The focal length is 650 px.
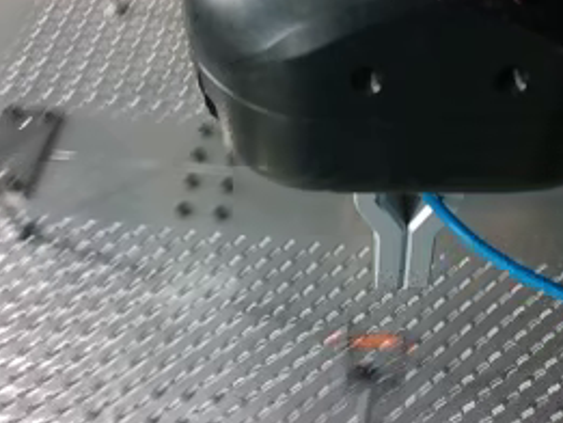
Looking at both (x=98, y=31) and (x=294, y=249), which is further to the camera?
(x=98, y=31)

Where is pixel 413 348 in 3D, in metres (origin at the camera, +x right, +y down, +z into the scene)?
(0.095, 0.099, 0.465)

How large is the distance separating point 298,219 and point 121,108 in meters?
0.205

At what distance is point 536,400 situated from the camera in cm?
43.5

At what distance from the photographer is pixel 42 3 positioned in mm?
717

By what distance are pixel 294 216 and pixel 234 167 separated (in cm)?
7.5

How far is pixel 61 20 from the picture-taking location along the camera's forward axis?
70.1 centimetres

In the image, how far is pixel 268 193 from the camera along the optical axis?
556 mm

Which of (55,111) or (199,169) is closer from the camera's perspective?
(199,169)

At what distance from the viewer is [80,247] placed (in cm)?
53.5

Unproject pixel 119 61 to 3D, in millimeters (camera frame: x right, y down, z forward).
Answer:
(-155, -144, 661)

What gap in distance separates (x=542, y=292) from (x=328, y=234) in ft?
0.567

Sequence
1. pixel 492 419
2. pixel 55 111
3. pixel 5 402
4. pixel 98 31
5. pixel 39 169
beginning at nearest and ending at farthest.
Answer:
pixel 492 419
pixel 5 402
pixel 39 169
pixel 55 111
pixel 98 31

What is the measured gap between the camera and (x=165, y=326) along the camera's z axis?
48.9 centimetres

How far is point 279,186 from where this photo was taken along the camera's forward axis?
1.836 ft

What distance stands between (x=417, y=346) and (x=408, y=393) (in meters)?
0.037

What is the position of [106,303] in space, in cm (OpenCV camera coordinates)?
(-12.9, 6.9, 50.4)

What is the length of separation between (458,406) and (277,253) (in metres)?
0.181

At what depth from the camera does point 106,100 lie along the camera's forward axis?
0.630 meters

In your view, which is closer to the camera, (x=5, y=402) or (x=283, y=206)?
(x=5, y=402)

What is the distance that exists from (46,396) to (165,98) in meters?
0.289

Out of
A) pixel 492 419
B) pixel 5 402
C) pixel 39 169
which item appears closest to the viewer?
pixel 492 419

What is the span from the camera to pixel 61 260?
52.9cm
